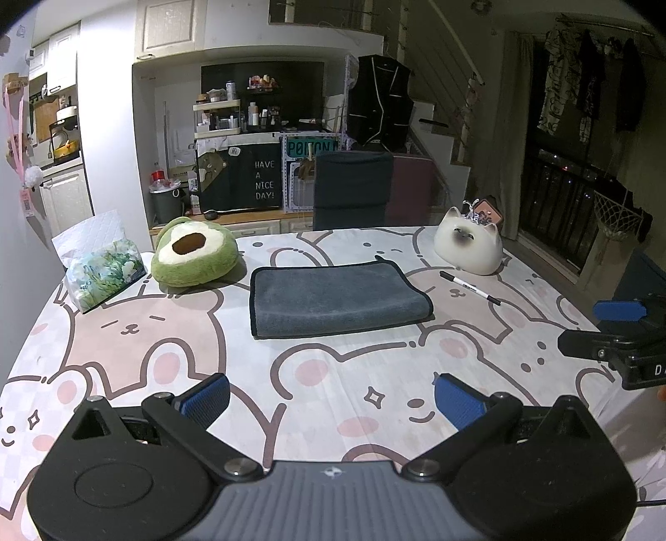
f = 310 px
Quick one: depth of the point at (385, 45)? That's 1.572 meters.
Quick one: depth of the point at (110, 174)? That's 1.604 meters.
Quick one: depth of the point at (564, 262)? That's 2.271 meters.
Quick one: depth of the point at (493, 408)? That's 0.084 meters.
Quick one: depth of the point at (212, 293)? That's 0.547 meters.
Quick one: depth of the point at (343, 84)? That's 1.750 meters.
